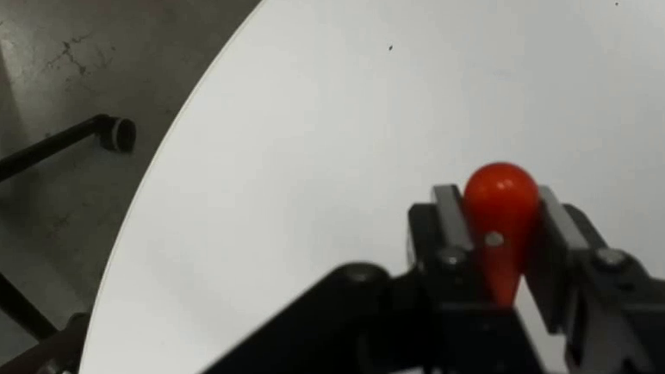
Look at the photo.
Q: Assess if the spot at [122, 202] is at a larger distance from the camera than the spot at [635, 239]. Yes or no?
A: Yes
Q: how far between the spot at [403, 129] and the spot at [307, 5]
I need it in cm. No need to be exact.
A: 8 centimeters
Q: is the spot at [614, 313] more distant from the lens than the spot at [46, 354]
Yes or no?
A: No
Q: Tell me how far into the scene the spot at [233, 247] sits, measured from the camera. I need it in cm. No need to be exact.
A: 36 centimeters
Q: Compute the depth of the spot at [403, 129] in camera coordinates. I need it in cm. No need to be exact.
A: 33 centimeters
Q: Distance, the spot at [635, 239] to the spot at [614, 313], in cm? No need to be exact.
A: 22 centimeters
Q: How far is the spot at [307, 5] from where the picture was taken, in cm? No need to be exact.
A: 34 centimeters
